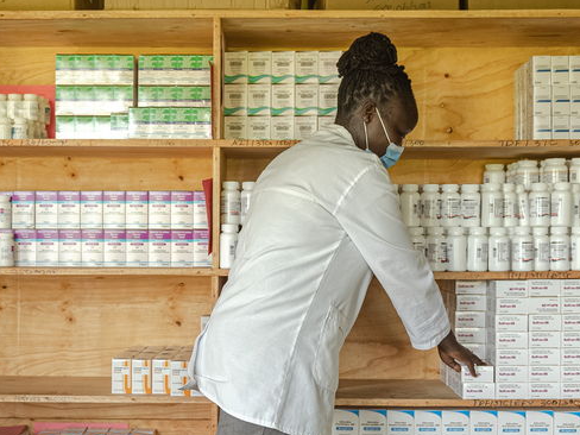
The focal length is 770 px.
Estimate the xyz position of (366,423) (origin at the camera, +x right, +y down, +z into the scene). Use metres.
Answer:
(0.25, 0.68, 2.55)

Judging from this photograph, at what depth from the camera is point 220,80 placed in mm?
2546

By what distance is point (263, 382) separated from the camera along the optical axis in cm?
197

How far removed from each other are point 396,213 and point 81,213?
1087 mm

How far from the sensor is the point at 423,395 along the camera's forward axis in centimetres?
256

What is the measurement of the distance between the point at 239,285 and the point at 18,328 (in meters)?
1.24

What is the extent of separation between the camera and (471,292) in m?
2.58

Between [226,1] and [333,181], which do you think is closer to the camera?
[333,181]

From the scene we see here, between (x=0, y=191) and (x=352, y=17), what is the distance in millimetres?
1337

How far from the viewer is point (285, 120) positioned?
2.58 metres

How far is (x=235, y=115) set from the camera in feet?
8.59

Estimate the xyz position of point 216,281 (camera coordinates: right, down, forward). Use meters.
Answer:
(-0.24, 0.21, 2.47)

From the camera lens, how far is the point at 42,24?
2.59 meters

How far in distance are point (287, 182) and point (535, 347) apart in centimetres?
104

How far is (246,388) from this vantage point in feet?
6.48

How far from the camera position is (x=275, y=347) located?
199 cm

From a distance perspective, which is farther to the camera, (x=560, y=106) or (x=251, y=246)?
(x=560, y=106)

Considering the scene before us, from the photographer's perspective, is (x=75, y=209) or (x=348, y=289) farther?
(x=75, y=209)

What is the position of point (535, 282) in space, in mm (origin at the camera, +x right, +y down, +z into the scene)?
(781, 209, 2505)

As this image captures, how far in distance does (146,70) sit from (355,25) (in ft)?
2.35

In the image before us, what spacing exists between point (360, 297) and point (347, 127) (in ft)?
1.59
